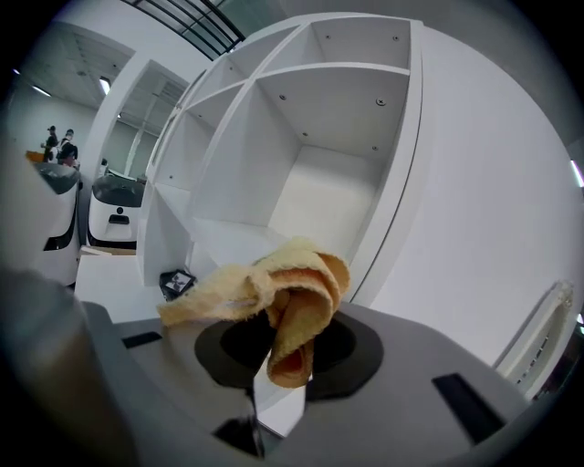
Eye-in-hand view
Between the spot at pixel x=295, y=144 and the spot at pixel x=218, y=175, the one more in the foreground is the spot at pixel x=218, y=175.
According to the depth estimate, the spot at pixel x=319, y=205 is 366 mm from the camera.
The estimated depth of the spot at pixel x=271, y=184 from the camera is 368 mm.
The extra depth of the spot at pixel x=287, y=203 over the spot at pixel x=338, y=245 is 72 mm.
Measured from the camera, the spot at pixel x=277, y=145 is 317 mm away.
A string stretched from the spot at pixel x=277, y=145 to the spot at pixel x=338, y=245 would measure 297 mm.
